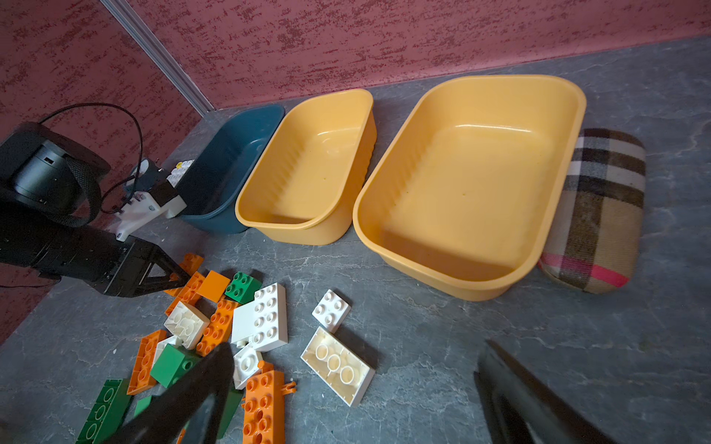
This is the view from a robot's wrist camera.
how far to the green brick @ (240,290) from the fingertips
Roughly is fine.
about 26 centimetres

how far to the orange lego @ (142,383) from the fingertips
Roughly is fine.
about 36 centimetres

